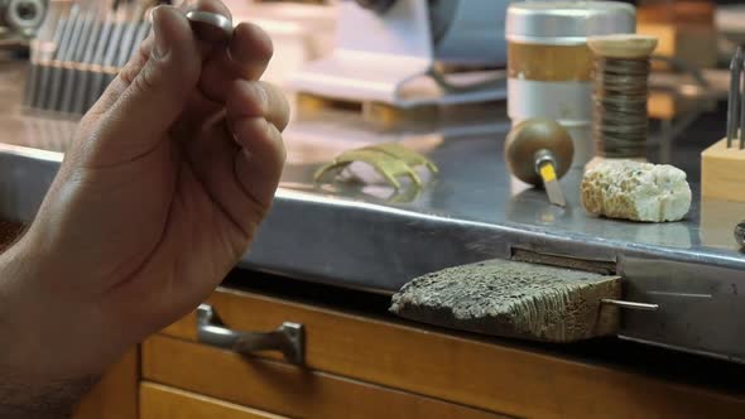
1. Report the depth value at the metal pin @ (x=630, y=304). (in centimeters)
118.0 cm.
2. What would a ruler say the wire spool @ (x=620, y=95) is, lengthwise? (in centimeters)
7.8 cm.
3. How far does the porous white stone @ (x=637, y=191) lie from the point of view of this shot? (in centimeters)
124.3 cm.
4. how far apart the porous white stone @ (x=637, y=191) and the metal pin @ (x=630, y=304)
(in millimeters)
89 mm.
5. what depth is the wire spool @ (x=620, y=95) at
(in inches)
53.7 in.
